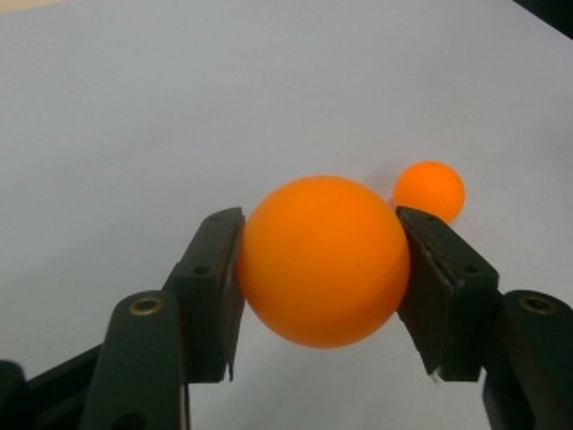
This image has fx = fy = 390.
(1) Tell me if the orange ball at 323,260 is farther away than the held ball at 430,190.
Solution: no
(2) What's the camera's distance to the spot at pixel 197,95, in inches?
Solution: The spot at pixel 197,95 sits 10.3 in from the camera.
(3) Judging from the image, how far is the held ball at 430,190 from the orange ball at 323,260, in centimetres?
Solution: The estimated distance from the orange ball at 323,260 to the held ball at 430,190 is 16.3 cm.
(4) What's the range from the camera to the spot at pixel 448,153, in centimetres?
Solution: Looking through the camera, the spot at pixel 448,153 is about 28.4 cm away.
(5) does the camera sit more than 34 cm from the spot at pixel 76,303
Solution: no
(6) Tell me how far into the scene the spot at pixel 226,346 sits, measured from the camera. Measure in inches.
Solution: The spot at pixel 226,346 is at a depth of 3.0 in.
